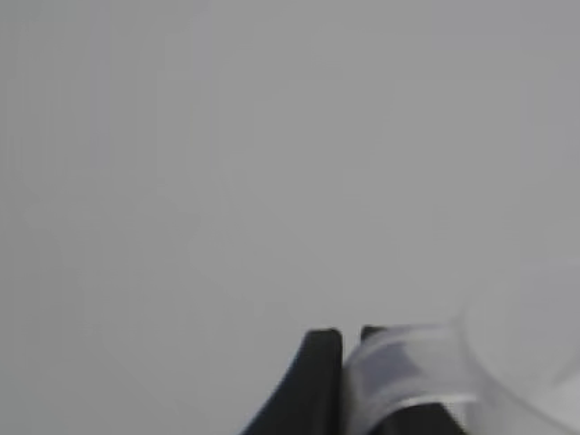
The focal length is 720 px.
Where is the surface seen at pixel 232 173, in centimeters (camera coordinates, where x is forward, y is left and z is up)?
(41.1, 3.2, 2.5)

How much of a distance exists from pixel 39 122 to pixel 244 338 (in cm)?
16.7

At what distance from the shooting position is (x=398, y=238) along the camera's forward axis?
1.470 feet

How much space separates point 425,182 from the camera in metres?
0.445

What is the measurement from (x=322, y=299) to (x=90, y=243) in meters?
0.139

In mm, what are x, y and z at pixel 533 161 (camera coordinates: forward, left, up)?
(465, -161, 37)

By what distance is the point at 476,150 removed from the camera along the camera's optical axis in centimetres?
45.1

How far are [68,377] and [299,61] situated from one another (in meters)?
0.219

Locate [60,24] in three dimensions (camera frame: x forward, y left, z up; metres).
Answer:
(0.373, 0.114, 0.097)

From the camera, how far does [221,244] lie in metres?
0.418

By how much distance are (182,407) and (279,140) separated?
16.9cm

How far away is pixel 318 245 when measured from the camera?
0.434 metres

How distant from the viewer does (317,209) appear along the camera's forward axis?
1.407 ft

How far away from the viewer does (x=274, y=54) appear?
1.324ft

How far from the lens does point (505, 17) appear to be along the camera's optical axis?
1.436 ft

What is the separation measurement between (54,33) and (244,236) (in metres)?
0.146

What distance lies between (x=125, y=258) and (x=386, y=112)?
173mm

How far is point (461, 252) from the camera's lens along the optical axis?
0.463 metres
